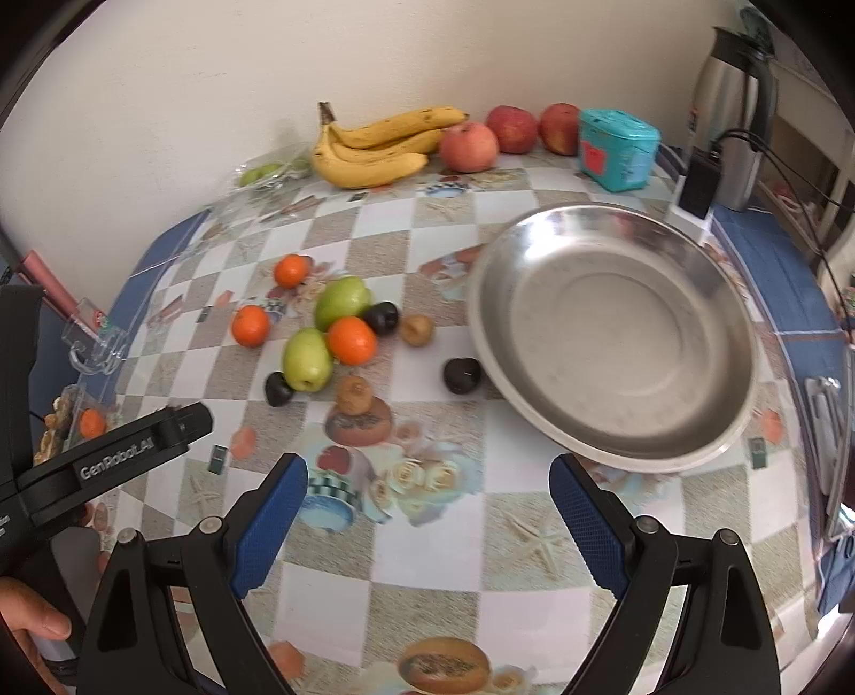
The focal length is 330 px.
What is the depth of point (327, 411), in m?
0.237
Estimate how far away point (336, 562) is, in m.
0.180
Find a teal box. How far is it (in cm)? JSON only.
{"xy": [619, 146], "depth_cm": 24.3}
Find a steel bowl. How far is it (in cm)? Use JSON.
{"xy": [604, 322], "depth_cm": 22.5}
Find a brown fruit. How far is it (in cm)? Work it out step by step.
Position in the image: (417, 329)
Opposite edges: (398, 330), (433, 330)
Size in pixels = 433 - 398 = 35 px
True size ~ 2.5 cm
Distance from the camera = focal length * true size / size in pixels = 330 * 2.5 / 35 = 23.6 cm
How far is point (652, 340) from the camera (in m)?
0.208
